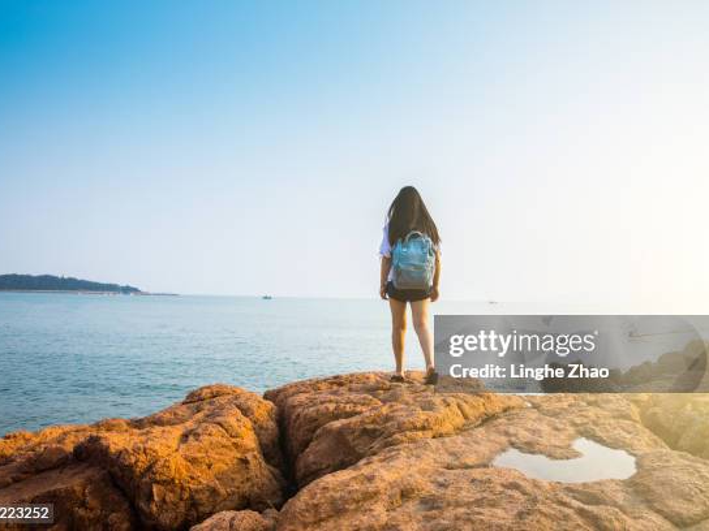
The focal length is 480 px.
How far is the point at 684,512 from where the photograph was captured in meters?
2.91

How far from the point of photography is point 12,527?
4450 millimetres

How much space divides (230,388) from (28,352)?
107 ft

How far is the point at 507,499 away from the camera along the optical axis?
2968 millimetres

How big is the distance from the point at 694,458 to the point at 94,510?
5116 mm

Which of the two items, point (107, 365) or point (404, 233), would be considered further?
point (107, 365)

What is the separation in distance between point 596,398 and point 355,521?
407 centimetres

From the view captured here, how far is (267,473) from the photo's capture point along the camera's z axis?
4913 millimetres

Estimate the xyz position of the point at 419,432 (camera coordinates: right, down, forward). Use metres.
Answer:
(0.59, 1.52, 4.37)

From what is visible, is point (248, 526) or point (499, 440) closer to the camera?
point (248, 526)

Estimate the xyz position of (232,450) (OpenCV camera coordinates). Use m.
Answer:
(-1.21, 1.85, 4.84)

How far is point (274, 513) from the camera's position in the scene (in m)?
3.70

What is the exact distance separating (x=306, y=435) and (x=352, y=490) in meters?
2.17

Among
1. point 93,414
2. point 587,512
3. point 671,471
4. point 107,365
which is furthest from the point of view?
point 107,365

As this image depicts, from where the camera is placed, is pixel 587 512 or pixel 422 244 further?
pixel 422 244

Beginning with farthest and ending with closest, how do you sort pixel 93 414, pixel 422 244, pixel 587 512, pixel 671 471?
pixel 93 414 → pixel 422 244 → pixel 671 471 → pixel 587 512

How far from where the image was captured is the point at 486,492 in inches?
121

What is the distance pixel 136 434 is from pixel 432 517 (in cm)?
336

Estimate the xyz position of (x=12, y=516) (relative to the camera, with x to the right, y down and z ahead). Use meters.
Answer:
(-3.13, 2.30, 4.48)

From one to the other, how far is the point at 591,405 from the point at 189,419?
4.67m

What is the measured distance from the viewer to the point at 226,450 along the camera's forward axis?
479 cm

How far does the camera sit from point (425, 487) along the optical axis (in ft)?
10.6

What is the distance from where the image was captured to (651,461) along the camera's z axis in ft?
12.1
